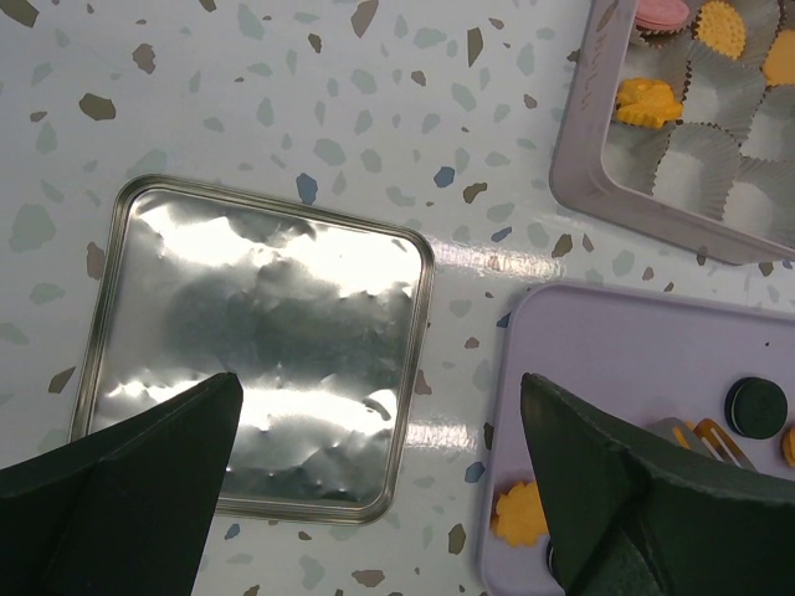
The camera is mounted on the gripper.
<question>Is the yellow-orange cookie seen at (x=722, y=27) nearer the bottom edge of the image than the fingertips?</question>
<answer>nope</answer>
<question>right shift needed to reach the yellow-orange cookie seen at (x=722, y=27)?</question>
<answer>yep</answer>
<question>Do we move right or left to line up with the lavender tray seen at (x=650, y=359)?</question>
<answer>right</answer>
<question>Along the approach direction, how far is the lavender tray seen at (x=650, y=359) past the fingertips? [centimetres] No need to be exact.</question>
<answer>12 cm</answer>
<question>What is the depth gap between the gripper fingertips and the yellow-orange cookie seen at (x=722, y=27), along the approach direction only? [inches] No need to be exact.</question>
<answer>11 in</answer>
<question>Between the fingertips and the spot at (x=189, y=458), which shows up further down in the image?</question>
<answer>the spot at (x=189, y=458)</answer>
